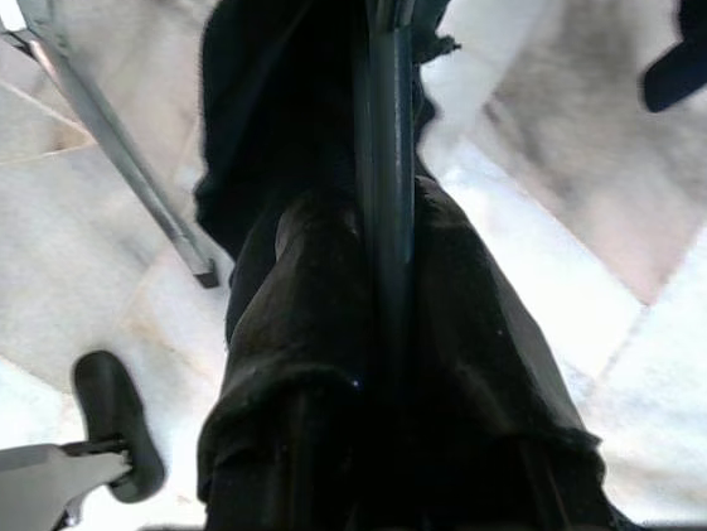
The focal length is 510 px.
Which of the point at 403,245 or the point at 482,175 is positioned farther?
the point at 482,175

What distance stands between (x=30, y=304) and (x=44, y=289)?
2.7cm

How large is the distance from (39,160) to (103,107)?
30.6cm

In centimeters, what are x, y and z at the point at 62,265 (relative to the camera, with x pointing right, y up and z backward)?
(-37.6, 0.0, -65.4)

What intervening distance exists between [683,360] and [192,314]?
62.8 centimetres

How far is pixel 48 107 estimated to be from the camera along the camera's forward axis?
656 mm

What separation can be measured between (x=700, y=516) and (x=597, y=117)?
52.0 cm

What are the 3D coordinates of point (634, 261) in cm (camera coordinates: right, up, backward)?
(35.8, 0.5, -64.4)

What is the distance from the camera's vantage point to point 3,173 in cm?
65.8

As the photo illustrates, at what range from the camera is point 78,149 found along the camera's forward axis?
654 millimetres

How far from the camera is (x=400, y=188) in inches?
2.60

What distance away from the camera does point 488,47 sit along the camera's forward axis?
0.646 metres

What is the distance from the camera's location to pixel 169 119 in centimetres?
65.0

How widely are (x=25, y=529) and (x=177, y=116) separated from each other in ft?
1.546

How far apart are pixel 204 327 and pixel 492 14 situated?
1.783ft

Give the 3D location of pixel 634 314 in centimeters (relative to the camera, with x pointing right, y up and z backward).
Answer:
(35.8, -6.2, -64.5)

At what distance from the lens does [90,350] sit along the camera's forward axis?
651 millimetres

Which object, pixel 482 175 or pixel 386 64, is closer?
pixel 386 64

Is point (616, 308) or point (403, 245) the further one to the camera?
point (616, 308)

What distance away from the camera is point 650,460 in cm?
64.5

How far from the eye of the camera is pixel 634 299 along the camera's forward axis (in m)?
0.645
